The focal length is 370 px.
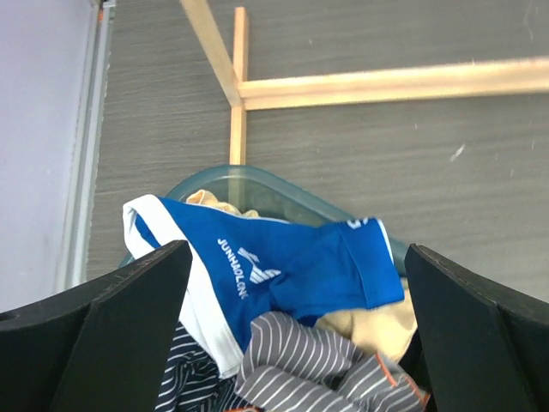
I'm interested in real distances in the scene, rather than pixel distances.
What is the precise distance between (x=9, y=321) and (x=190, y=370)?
220mm

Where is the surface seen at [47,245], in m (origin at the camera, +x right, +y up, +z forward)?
(-0.265, -0.047, 0.453)

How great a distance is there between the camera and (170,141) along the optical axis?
467 millimetres

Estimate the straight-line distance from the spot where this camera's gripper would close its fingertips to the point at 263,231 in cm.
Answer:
16.8

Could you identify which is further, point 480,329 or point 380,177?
point 380,177

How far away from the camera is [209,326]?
10.10 inches

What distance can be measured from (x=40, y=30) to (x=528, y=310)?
23.09 inches

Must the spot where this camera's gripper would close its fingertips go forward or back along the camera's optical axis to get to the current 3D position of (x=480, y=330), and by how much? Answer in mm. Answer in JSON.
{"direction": "back", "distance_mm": 65}

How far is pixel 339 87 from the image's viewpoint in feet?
1.382

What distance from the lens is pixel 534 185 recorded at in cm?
38.0

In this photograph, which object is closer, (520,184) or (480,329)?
(480,329)

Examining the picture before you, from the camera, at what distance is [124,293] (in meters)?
0.097

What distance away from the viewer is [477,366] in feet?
0.281

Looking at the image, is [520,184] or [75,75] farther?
[75,75]

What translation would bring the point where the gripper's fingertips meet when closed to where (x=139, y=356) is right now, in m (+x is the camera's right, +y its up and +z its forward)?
(-0.046, -0.023, -0.043)

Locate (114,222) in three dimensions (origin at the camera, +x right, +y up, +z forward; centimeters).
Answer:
(-18.5, -2.0, 44.6)

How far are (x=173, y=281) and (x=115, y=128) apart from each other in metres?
0.409

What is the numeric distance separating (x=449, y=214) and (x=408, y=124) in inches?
4.56

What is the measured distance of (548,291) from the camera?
34.8 centimetres

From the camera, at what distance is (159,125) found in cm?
47.6

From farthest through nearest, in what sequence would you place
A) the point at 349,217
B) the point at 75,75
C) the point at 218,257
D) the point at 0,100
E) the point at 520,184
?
the point at 75,75
the point at 0,100
the point at 520,184
the point at 349,217
the point at 218,257

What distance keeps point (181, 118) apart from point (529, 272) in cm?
43.2

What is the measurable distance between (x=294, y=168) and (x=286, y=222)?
0.391 feet

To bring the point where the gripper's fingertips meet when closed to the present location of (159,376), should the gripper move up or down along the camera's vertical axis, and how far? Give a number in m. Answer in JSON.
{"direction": "down", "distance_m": 0.035}

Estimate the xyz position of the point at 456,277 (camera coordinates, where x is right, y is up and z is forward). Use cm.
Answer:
(5.2, -2.0, 10.1)

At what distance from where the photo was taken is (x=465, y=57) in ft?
1.438

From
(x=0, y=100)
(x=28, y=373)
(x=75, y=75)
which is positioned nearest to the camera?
(x=28, y=373)
